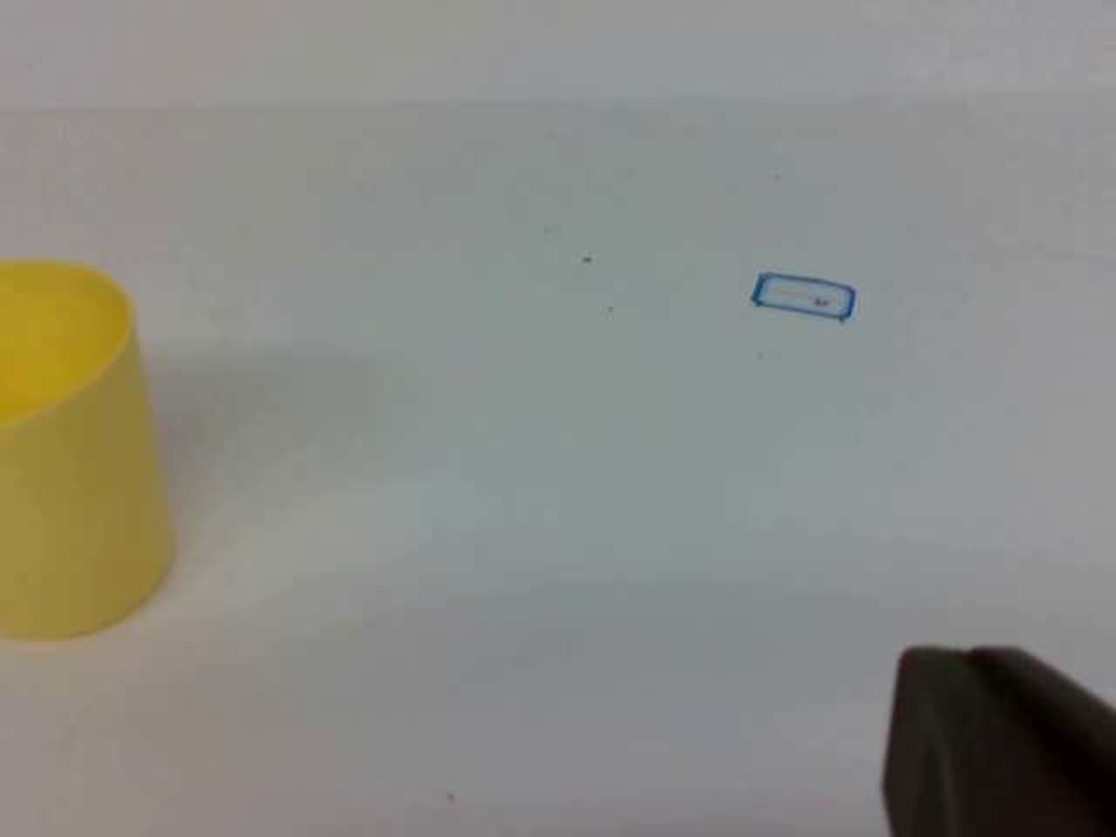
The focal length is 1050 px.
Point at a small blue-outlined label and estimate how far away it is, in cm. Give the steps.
Pixel: (804, 295)
Endpoints: (755, 286), (853, 304)
Size in the image = sqrt((853 - 755)**2 + (304 - 286)**2) = 100 px
Physical size ~ 3.6 cm
Distance = focal length * physical size / size in the image = 1050 * 3.6 / 100 = 37.8 cm
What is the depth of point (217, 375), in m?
0.367
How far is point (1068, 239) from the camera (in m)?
0.418
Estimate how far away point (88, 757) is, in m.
0.258
